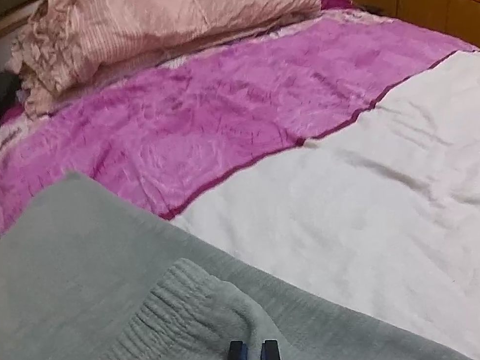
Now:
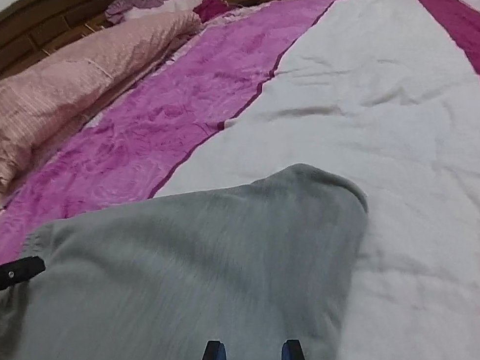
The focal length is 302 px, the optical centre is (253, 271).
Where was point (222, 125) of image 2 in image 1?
[302, 142]
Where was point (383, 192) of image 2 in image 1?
[431, 325]
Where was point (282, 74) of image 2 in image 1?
[383, 111]
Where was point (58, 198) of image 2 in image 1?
[103, 134]
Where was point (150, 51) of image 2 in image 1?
[259, 15]
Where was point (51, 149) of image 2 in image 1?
[119, 73]
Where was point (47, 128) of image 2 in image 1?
[124, 51]
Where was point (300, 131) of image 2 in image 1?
[380, 198]
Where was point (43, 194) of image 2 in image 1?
[91, 121]
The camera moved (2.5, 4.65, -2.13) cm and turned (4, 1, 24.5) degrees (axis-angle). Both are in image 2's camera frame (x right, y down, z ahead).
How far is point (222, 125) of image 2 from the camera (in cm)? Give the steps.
Same point in image 1: (302, 142)
Lens distortion: too large to triangulate
Estimated depth: about 30.9 cm
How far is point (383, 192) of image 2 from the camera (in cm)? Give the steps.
Same point in image 1: (431, 325)
Lens distortion: too large to triangulate
Estimated depth: about 17.4 cm
